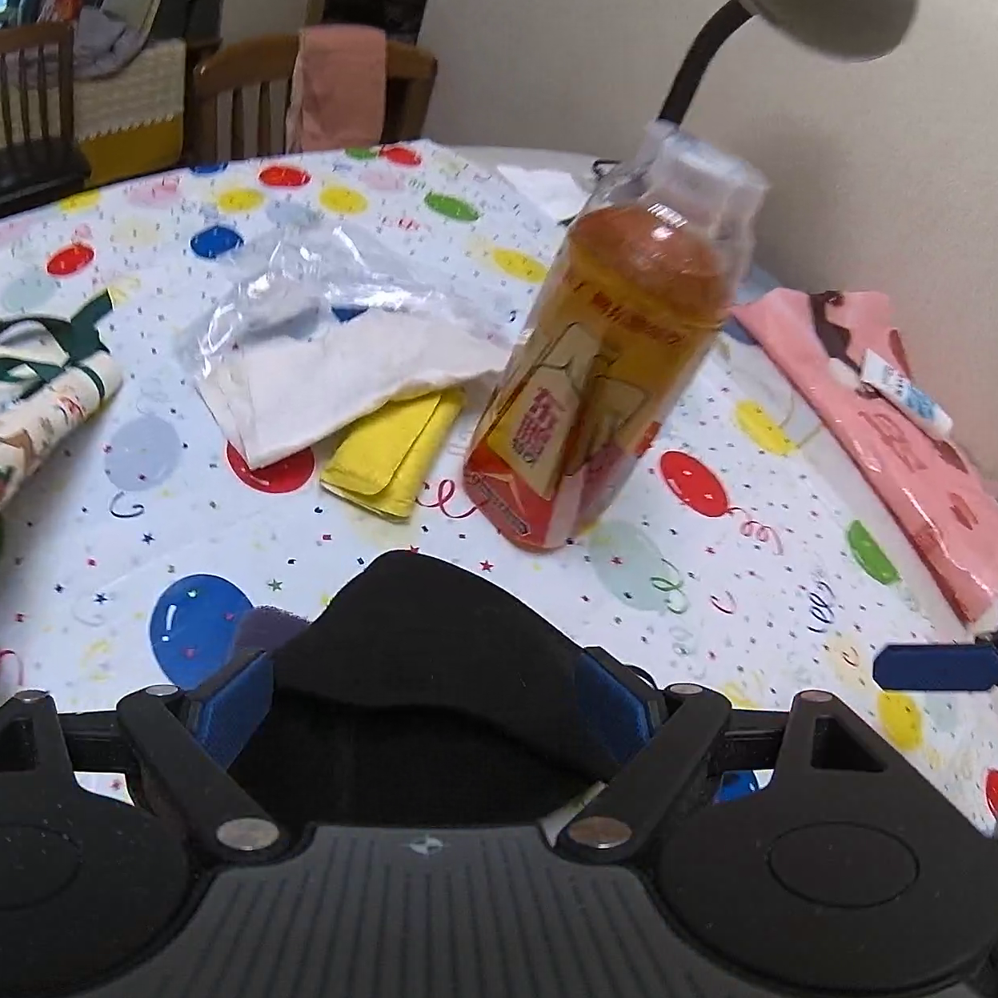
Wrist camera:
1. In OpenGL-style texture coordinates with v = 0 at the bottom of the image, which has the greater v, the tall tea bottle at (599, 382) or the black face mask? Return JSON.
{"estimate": "the tall tea bottle"}
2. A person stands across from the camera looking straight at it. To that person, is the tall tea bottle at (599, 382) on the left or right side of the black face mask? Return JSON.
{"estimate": "left"}
